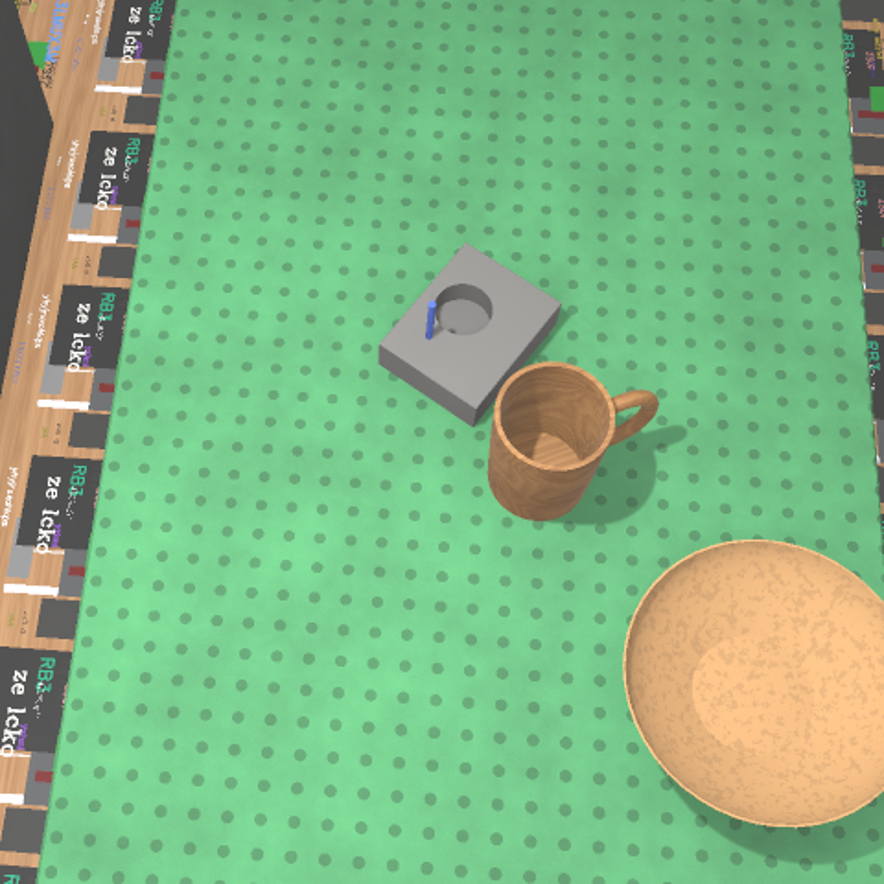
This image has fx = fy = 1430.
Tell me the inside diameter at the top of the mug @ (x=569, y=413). 6.5 centimeters
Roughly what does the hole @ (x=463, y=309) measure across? 3.9 centimeters
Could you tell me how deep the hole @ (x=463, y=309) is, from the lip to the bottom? 2.1 centimeters
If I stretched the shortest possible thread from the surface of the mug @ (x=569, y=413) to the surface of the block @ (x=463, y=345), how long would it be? 1.9 centimeters
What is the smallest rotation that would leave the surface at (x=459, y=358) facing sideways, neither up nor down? 90°
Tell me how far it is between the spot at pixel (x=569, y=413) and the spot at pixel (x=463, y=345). 8.5 centimeters
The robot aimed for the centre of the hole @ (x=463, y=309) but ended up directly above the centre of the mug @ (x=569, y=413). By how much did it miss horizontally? 11.6 centimeters
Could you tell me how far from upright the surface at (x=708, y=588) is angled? 52°
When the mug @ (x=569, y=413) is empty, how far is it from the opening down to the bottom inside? 8.9 centimeters
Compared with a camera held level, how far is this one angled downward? 66°
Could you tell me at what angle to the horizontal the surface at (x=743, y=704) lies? 0°
